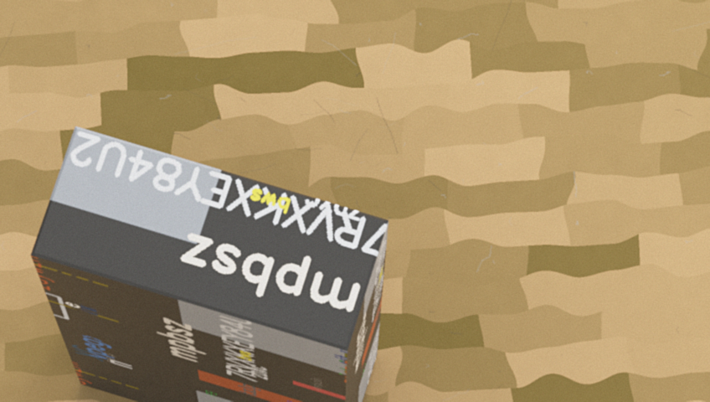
The box near (207, 280) lies at a distance from pixel (173, 391) of about 13.4 cm.
When pixel (463, 103) and the box near (207, 280) are compared by camera distance, the farther is pixel (463, 103).
Measured from the camera, pixel (173, 391) is 90.3 cm away.
When pixel (188, 157) and pixel (362, 339) are compared by camera distance, the farther is pixel (188, 157).
From the lens, pixel (263, 389) is about 85.7 cm away.
Pixel (133, 398) sits 93.6 cm from the camera.
